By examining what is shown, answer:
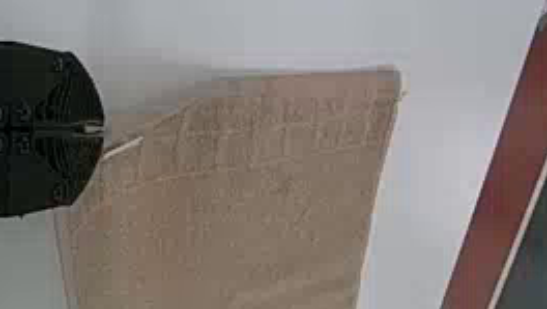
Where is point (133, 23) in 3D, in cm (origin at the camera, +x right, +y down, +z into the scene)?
(-9.5, -8.9, 29.7)

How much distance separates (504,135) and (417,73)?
222.0 centimetres

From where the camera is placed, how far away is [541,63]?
7.610 ft

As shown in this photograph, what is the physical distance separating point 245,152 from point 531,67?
233.9 cm

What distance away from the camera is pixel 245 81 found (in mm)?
360

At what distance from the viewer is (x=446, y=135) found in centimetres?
50.9

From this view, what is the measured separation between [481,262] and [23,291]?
295.3 centimetres

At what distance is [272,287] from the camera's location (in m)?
0.467

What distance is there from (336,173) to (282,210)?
6.5 centimetres

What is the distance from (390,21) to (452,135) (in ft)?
0.591

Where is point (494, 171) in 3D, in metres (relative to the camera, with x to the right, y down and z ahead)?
(1.183, 0.087, 2.469)

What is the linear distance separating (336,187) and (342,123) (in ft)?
0.227

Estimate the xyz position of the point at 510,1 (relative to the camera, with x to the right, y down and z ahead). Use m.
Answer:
(0.249, -0.162, 0.472)

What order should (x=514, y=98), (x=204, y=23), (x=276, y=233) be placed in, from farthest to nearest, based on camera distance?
(x=514, y=98) > (x=276, y=233) > (x=204, y=23)

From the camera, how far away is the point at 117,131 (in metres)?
0.324

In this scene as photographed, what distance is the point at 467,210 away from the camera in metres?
0.597

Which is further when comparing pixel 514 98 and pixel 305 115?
pixel 514 98

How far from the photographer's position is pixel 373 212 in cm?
49.7

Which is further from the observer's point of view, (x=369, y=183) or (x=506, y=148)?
(x=506, y=148)

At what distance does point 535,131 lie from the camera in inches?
101.67

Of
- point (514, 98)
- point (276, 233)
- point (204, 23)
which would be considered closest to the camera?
point (204, 23)

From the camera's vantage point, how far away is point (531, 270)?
11.286 ft

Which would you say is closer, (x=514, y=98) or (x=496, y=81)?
(x=496, y=81)
